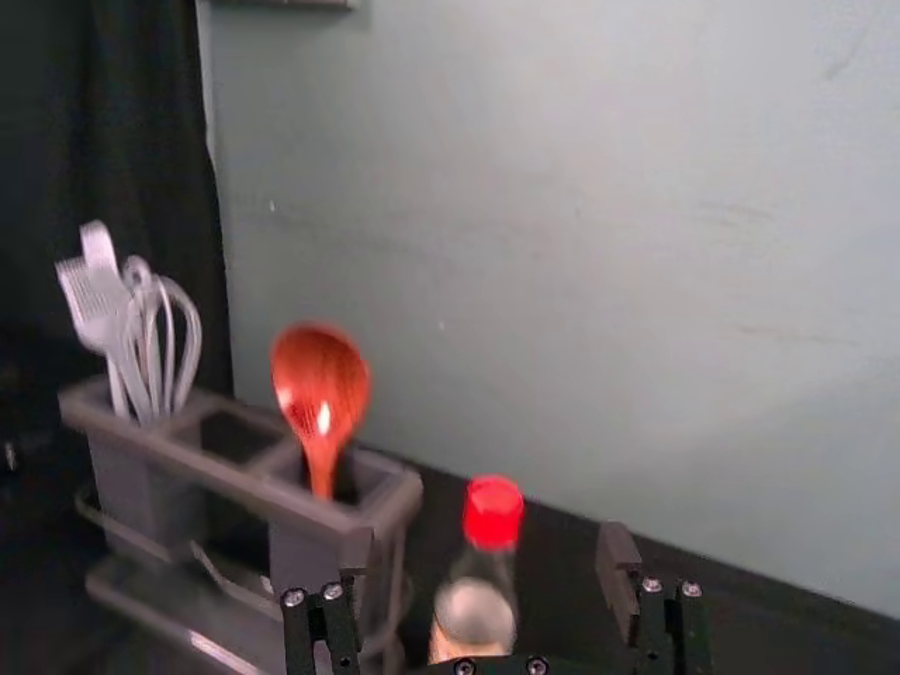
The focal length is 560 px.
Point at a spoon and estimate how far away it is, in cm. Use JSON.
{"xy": [319, 371], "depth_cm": 32.3}
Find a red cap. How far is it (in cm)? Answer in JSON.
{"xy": [495, 505], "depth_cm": 28.4}
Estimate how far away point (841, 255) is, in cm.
64.3
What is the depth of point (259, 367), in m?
1.045
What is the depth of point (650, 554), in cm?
50.0
